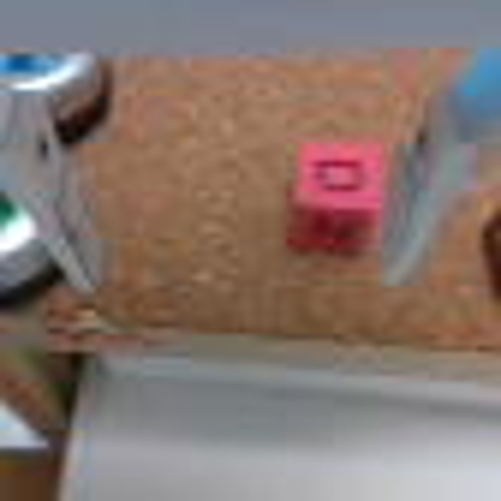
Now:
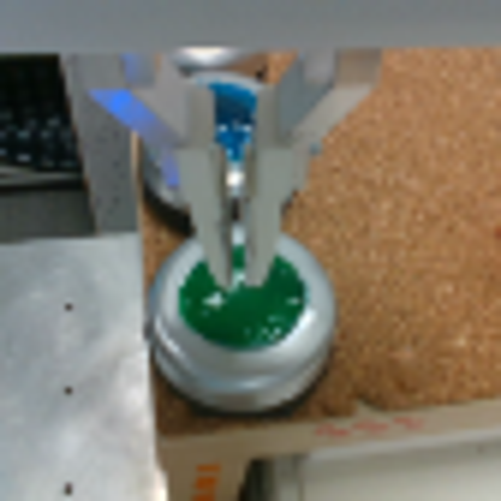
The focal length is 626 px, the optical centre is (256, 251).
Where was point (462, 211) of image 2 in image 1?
[262, 162]
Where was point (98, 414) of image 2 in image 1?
hidden
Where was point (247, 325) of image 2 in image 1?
out of view
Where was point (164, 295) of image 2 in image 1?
out of view
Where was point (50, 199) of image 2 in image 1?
hidden
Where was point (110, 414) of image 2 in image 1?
hidden
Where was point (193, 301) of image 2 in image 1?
out of view
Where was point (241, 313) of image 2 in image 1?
out of view
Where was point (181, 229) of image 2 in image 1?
out of view
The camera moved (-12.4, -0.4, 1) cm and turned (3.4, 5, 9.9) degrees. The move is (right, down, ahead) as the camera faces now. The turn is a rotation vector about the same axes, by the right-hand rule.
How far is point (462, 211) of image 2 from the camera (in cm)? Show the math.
Same point in image 1: (262, 162)
Lens distortion: small
Corrected for the turn = (262, 162) rotated by (-3.4, -5, -9.9) degrees = (195, 204)
Parallax in x = 195 - 462 = -267 px
Pixels from centre = 195 - 256 = -61 px
Depth = (focal length · move right - pixels from centre · move ahead) / parallax = (626 · (-12.4) - (-61) · 1) / (-267) = (-7762.4 - (-61)) / (-267) = -7701.4 / (-267) = 28.8 cm
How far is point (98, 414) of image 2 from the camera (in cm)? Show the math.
Same point in image 1: hidden, so can't triangulate
Depth ≈ 64.6 cm
